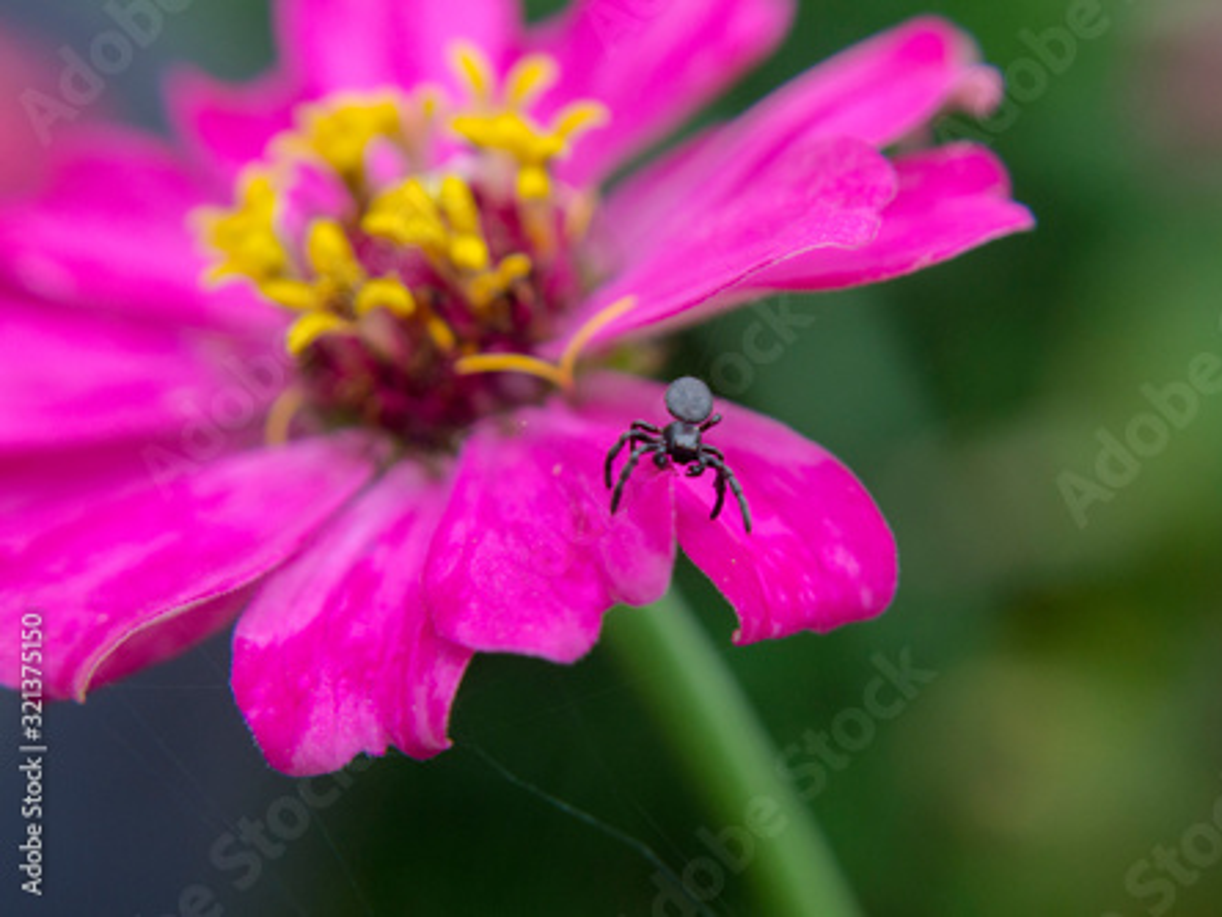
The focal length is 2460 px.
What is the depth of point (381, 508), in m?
0.123
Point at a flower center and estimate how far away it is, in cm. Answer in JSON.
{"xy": [414, 251], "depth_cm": 13.0}
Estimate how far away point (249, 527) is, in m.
0.123
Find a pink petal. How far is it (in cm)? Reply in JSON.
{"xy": [813, 114], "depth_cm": 12.6}
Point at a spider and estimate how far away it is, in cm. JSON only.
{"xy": [681, 444], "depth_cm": 10.7}
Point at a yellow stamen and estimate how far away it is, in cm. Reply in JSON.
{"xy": [540, 364], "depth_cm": 12.1}
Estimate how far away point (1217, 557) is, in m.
0.142
